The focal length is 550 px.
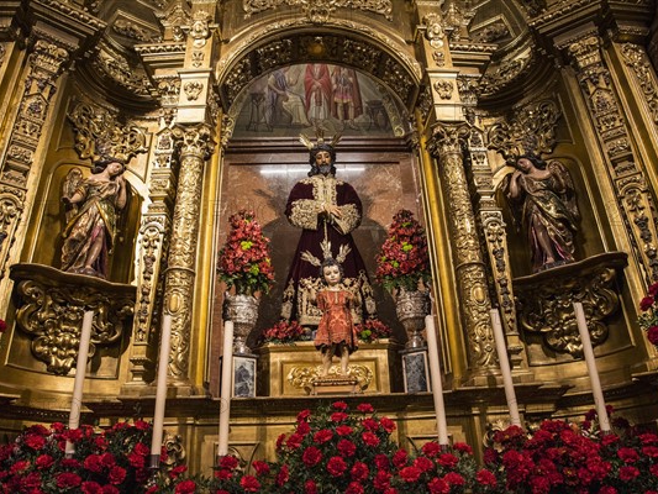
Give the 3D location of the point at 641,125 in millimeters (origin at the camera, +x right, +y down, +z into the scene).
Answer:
(3679, -1433, 6520)

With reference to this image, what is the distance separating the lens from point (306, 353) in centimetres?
657

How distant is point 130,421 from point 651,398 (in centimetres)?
511

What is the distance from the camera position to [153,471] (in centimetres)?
351

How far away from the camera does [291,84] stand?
11124 millimetres

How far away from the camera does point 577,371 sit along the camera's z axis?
633cm

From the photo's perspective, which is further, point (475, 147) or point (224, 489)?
point (475, 147)

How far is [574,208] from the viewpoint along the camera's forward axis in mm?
7023

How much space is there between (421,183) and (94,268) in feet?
14.2

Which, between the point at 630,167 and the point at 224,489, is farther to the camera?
the point at 630,167

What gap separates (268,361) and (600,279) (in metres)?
3.92

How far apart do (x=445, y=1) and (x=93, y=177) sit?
6113mm

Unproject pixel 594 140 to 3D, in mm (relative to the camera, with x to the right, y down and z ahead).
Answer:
(3290, -1324, 6859)

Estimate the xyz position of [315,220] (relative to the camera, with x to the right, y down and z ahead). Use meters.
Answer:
(-0.19, -0.38, 7.87)

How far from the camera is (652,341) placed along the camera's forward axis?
15.4 feet

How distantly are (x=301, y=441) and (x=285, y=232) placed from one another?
588 cm

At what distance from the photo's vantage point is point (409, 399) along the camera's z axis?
5.59 m

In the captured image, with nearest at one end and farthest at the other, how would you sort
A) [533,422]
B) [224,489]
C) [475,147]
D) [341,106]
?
[224,489] < [533,422] < [475,147] < [341,106]

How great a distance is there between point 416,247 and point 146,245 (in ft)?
11.0

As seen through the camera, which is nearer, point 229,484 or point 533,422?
point 229,484

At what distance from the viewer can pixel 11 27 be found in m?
6.62

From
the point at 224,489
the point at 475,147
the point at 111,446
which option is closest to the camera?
the point at 224,489

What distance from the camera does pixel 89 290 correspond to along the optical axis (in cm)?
633
